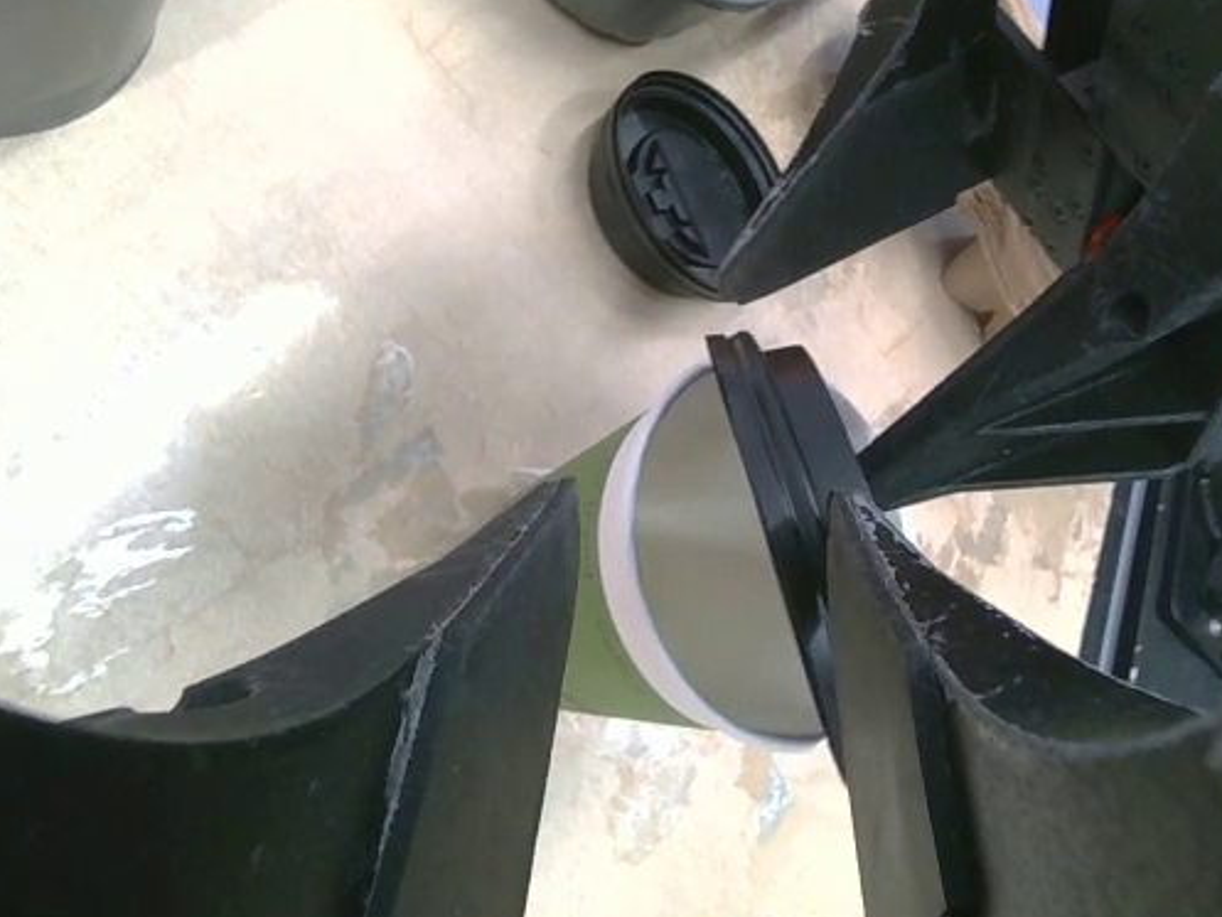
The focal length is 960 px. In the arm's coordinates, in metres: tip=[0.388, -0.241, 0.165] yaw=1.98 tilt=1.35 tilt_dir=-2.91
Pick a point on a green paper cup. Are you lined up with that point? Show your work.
Green paper cup: at (679, 640)
Going straight down, the gripper lands at: (370, 634)
Error right in the image ≈ 0.020 m
Error up in the image ≈ -0.013 m
Image right, in the arm's axes = (cos(yaw), sin(yaw)) = (cos(1.98), sin(1.98)) = (-0.398, 0.917)
Image up, in the arm's axes = (-sin(yaw), cos(yaw)) = (-0.917, -0.398)
Move = error right × image right + error up × image up = 0.020 × (-0.398, 0.917) + (-0.013) × (-0.917, -0.398) = (0.004, 0.024) m
Goal = tip + move = (0.388, -0.241) + (0.004, 0.024) = (0.392, -0.217) m
Length of the move = √(0.004² + 0.024²) = 0.024 m
Lined up (within 0.02 m)? 0.024 ≥ 0.02, so no
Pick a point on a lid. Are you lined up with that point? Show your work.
Lid: at (679, 165)
Going straight down, the gripper lands at: (370, 634)
Error right in the image ≈ 0.086 m
Error up in the image ≈ 0.185 m
Image right, in the arm's axes = (cos(yaw), sin(yaw)) = (cos(1.98), sin(1.98)) = (-0.398, 0.917)
Image up, in the arm's axes = (-sin(yaw), cos(yaw)) = (-0.917, -0.398)
Move = error right × image right + error up × image up = 0.086 × (-0.398, 0.917) + 0.185 × (-0.917, -0.398) = (-0.204, 0.005) m
Goal = tip + move = (0.388, -0.241) + (-0.204, 0.005) = (0.184, -0.236) m
Length of the move = √((-0.204)² + 0.005²) = 0.204 m
Lined up (within 0.02 m)? 0.204 ≥ 0.02, so no
